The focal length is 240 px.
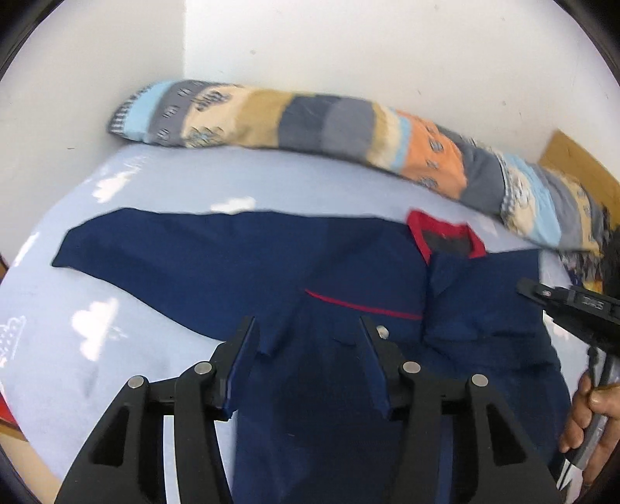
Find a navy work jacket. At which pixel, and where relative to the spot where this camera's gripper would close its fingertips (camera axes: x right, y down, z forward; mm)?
[240,264], offset (-89, -28, 174)

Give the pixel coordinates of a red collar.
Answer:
[445,226]

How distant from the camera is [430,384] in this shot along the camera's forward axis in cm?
6.2

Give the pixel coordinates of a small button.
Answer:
(383, 332)

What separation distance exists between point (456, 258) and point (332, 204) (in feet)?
0.770

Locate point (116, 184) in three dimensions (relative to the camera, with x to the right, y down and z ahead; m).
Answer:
(-0.458, -0.178, 0.411)

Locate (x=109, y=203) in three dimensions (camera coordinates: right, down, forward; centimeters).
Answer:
(-42.2, -11.8, 36.4)

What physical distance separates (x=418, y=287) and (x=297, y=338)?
0.180m

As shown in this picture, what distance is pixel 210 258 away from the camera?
0.304 meters

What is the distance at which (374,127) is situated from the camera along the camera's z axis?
1.540 ft

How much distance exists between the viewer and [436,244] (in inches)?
14.35

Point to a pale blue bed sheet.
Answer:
[78,349]

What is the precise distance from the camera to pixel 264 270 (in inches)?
11.91

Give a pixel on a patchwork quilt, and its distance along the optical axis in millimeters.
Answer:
(310, 120), 476 millimeters

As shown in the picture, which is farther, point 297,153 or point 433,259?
point 297,153

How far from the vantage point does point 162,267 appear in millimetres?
281

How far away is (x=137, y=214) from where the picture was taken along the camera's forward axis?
0.346 meters

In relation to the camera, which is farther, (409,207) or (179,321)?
(409,207)

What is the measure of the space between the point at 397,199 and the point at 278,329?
1.216ft

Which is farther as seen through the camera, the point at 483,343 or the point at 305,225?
the point at 305,225

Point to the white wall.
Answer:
(349, 43)

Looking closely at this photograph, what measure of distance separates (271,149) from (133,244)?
0.406 metres

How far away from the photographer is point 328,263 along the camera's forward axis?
0.317m
